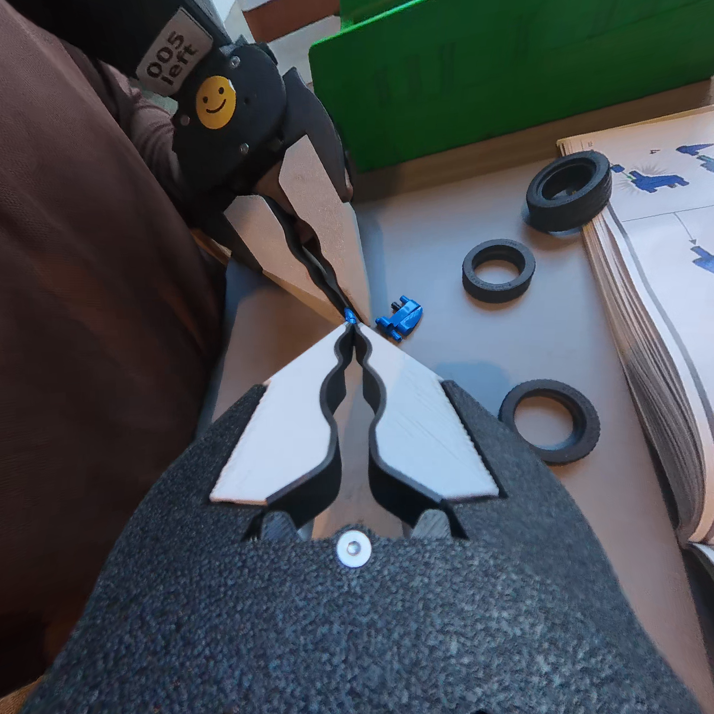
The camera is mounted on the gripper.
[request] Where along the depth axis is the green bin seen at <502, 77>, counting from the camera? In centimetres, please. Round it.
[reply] Roughly 22 centimetres
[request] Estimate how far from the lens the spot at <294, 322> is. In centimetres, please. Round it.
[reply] Roughly 24 centimetres
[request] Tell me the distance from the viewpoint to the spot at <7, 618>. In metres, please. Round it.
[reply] Roughly 0.14 metres
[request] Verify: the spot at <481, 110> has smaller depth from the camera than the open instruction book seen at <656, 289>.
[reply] No
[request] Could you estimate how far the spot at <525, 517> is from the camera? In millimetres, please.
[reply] Roughly 61 millimetres
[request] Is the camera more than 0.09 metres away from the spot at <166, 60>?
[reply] Yes
